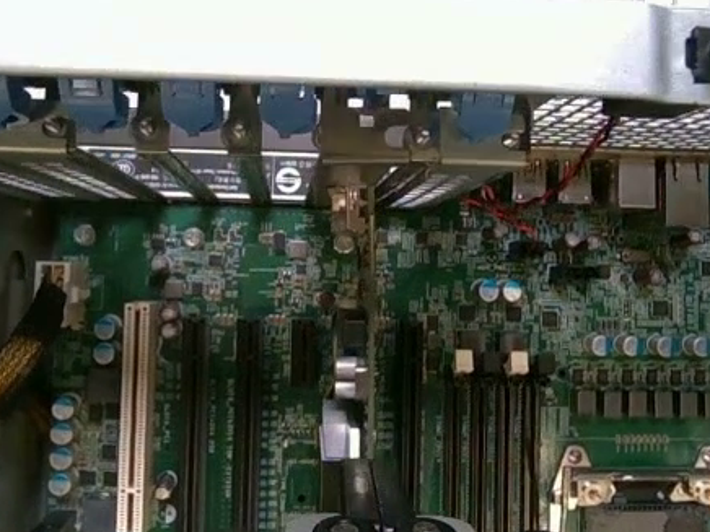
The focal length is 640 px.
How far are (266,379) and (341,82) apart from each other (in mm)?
168

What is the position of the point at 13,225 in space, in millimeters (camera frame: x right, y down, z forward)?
(-120, -14, 218)

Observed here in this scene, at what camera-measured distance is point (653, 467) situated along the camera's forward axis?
264 mm

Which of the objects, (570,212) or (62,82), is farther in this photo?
(570,212)

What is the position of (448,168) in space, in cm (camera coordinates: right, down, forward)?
(2.2, -2.3, 15.1)

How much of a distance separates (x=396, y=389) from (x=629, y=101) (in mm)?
157

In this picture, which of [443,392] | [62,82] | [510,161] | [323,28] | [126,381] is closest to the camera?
[323,28]

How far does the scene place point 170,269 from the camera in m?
0.244

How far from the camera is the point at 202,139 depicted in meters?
0.140

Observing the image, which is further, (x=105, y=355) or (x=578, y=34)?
(x=105, y=355)

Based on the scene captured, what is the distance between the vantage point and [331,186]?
0.190m

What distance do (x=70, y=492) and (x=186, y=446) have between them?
4.6 cm

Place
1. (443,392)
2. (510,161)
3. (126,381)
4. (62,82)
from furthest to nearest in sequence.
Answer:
(443,392)
(126,381)
(510,161)
(62,82)

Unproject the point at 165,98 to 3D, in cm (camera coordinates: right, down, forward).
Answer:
(-3.8, -3.4, 12.5)

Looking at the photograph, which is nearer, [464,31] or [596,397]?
[464,31]

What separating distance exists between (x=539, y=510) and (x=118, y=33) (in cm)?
23.4

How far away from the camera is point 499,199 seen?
0.248 meters

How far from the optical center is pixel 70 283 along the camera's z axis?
22.0cm

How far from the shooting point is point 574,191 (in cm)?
24.6

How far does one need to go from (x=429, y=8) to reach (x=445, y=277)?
0.539 feet

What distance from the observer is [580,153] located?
0.763 ft

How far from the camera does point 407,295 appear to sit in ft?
0.836
